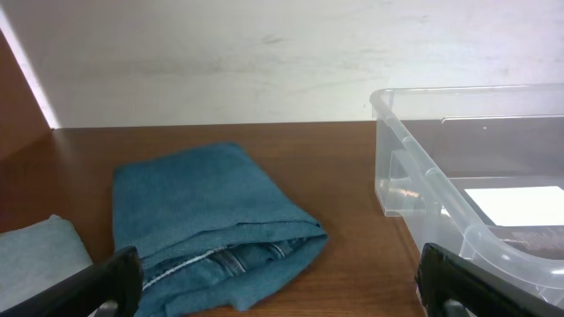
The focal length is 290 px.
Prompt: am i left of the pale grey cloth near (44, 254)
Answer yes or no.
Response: No.

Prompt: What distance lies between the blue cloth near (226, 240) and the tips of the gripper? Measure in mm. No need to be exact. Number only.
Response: 178

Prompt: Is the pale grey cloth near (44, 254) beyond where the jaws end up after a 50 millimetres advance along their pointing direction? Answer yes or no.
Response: Yes.

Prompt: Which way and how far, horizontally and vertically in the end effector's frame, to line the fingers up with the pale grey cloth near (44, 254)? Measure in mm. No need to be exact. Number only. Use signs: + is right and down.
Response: -227, 128

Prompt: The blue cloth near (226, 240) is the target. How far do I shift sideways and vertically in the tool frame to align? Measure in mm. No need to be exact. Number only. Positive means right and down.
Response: -51, 109

